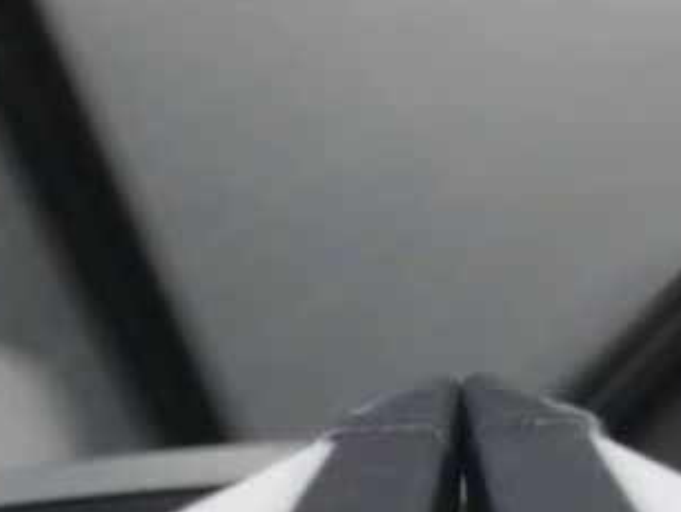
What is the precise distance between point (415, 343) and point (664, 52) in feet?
0.473

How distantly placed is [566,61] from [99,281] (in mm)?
190

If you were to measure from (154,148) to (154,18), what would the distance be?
3.5cm

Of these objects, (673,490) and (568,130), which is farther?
(568,130)

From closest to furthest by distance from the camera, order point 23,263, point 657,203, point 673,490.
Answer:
point 673,490 < point 23,263 < point 657,203

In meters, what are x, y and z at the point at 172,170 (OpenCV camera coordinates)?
(-0.046, -0.024, 0.402)

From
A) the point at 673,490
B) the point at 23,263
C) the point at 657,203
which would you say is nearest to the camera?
the point at 673,490

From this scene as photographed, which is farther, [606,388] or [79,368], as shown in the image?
[606,388]

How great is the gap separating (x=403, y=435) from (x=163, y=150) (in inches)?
11.96

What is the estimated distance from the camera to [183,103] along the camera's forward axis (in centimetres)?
39.7

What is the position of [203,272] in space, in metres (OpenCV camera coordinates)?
(-0.040, 0.005, 0.424)

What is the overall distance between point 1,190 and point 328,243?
0.113m

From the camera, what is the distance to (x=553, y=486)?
0.087 meters

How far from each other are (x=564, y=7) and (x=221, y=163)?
0.143 metres

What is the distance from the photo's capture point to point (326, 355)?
1.567 ft

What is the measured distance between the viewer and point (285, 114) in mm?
423

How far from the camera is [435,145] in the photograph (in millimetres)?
468

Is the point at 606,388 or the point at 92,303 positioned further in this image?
the point at 606,388

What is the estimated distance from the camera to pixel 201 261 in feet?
1.383

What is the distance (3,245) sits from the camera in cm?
38.6

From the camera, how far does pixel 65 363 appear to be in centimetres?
41.1

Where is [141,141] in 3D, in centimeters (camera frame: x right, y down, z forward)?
(-5.3, -3.1, 39.1)

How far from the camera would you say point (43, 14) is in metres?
0.358
